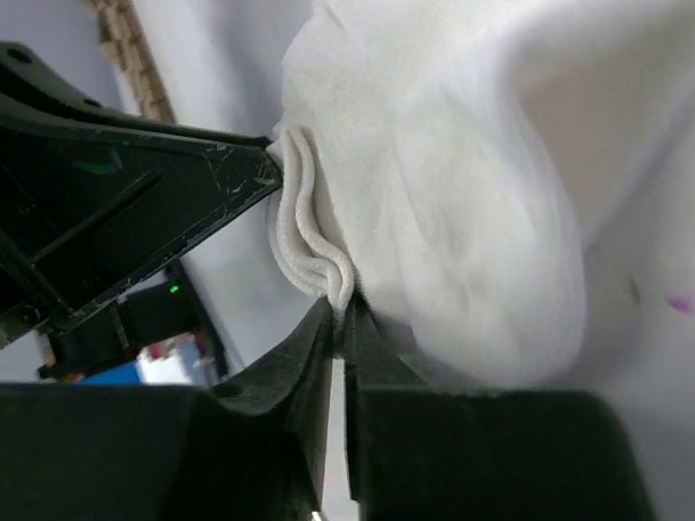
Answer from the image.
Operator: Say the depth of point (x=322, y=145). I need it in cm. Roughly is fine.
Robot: 13cm
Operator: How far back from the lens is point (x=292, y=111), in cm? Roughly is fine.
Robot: 13cm
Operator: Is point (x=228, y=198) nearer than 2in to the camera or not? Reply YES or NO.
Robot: NO
